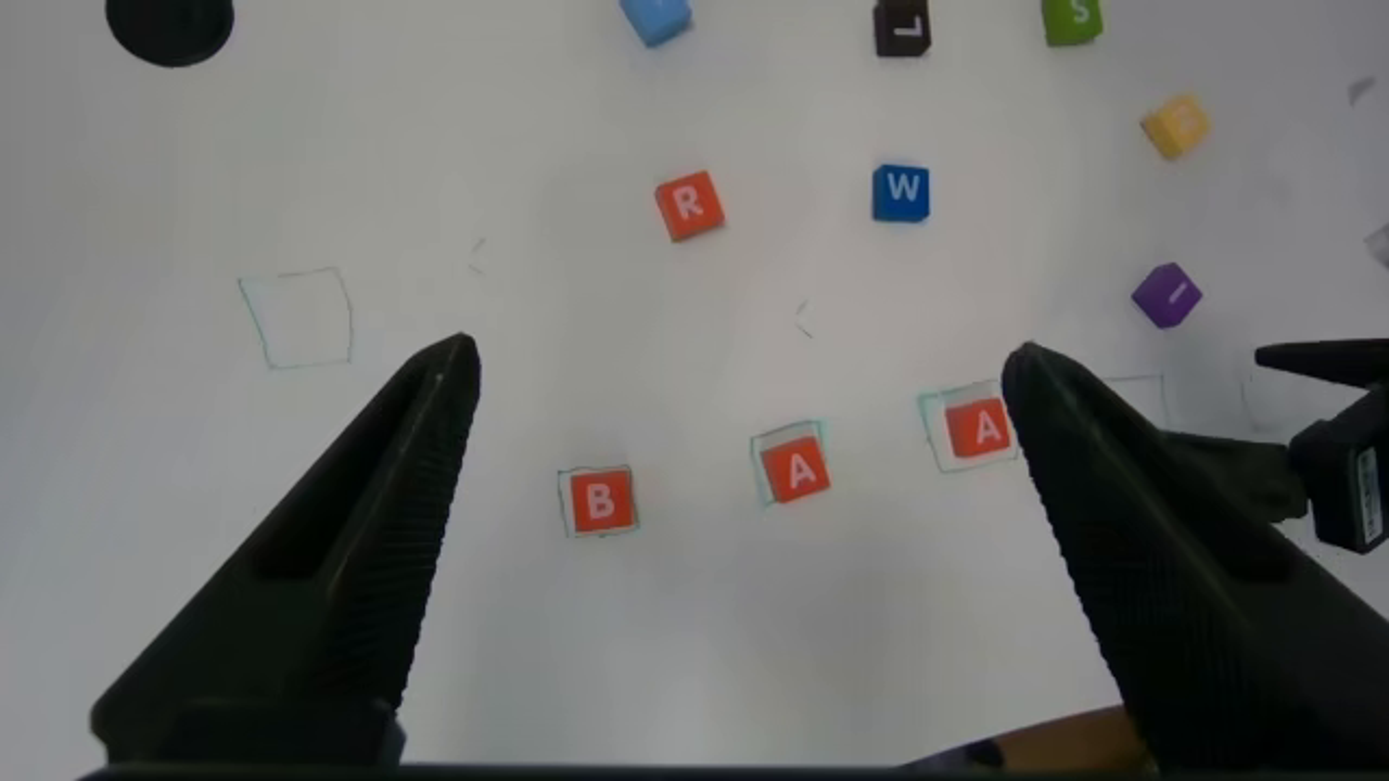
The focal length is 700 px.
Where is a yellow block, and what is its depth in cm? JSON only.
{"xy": [1177, 124], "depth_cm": 44.8}
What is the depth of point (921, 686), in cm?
40.7
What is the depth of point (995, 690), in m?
0.415
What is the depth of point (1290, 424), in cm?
46.8
